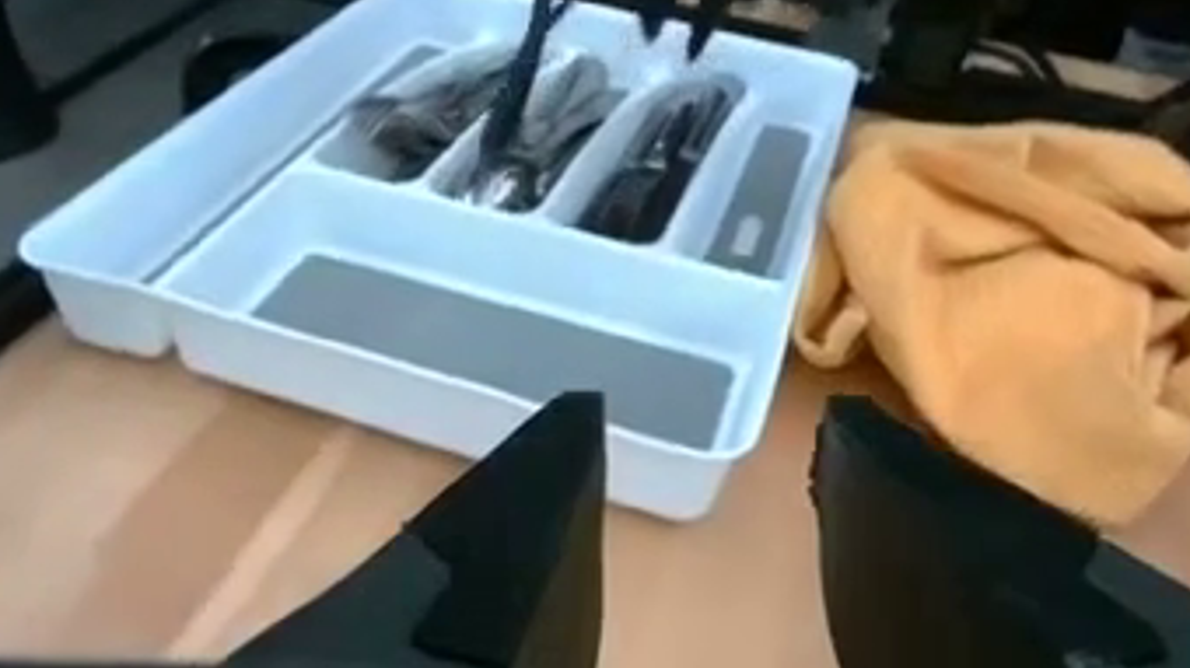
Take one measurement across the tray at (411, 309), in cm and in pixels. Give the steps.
Actual size ≈ 30.2 cm
Opposite edges: (179, 124), (791, 299)
Size in the image = √((791 - 179)² + (299 - 124)²) = 637 px
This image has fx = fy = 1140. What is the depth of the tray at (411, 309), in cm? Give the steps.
Distance = focal length × actual size / size in the image = 1140 × 30.2 / 637 = 54.0 cm
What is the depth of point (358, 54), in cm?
69.1
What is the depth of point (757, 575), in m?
0.410
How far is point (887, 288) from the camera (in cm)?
48.9
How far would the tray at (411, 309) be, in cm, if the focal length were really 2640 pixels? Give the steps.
Distance = focal length × actual size / size in the image = 2640 × 30.2 / 637 = 125.2 cm
